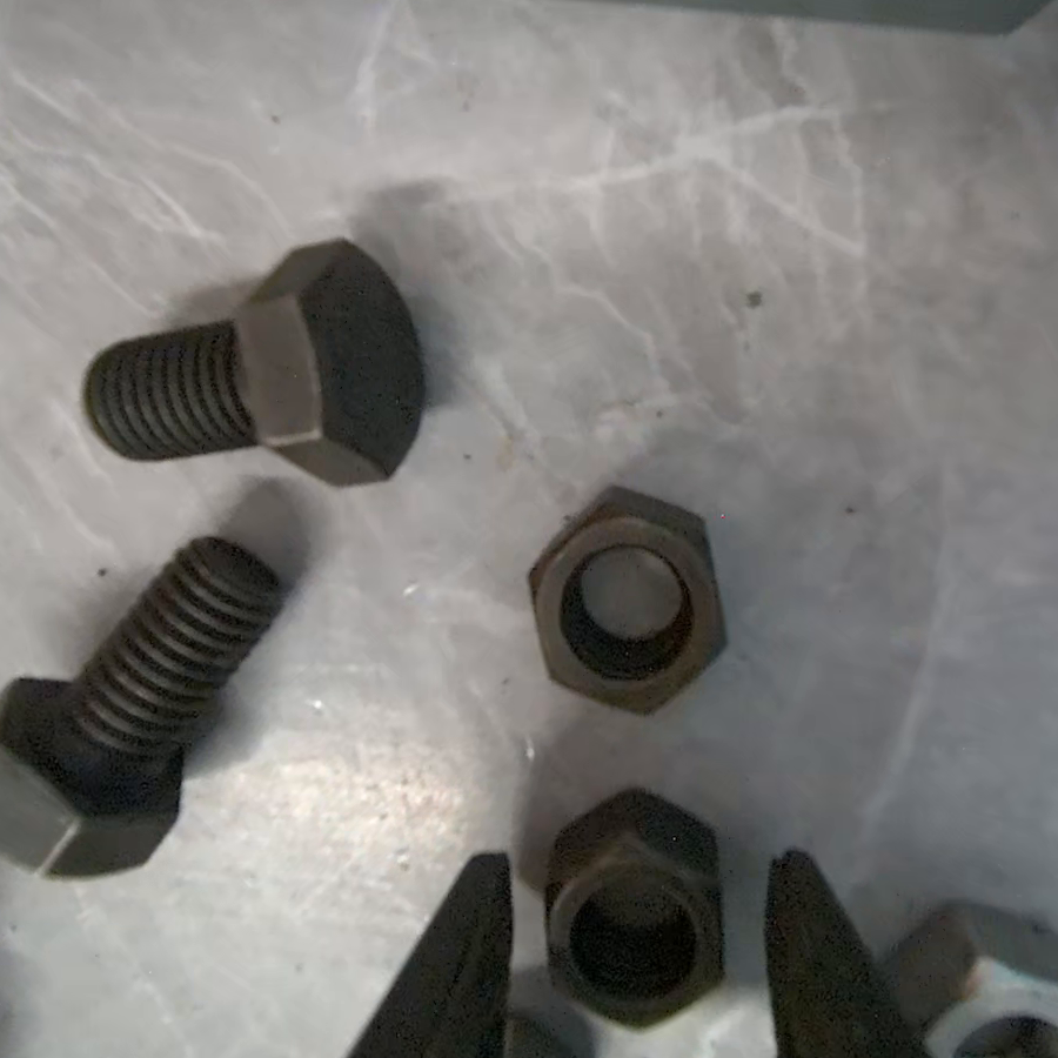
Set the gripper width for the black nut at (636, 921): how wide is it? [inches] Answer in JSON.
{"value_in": 0.8}
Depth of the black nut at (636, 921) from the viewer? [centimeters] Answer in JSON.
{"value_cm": 9.7}
